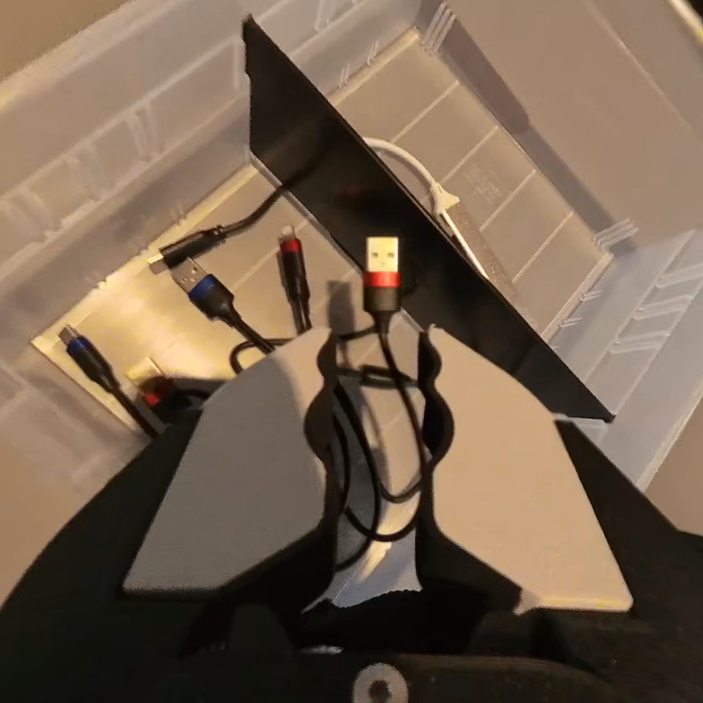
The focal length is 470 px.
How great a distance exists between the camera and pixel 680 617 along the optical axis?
0.059 metres

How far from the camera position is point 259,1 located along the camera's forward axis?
0.164 m

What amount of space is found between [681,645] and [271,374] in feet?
0.275

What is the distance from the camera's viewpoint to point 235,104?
0.645 ft

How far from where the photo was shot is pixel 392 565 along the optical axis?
233mm

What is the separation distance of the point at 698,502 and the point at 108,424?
34.3 centimetres

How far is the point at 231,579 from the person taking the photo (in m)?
0.064

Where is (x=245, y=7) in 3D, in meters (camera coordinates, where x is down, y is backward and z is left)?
(-0.113, -0.161, 0.034)

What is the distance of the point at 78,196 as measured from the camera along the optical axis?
0.543 ft

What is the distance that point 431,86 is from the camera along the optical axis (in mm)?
275

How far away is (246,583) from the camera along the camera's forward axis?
0.211 ft

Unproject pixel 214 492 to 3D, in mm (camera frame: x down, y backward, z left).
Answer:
(23, -77, 22)

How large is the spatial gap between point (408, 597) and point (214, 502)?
173 millimetres

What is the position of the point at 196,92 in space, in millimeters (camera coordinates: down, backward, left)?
(-92, -174, 55)

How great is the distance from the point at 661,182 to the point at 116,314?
10.96 inches

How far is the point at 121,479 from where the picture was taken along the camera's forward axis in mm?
80
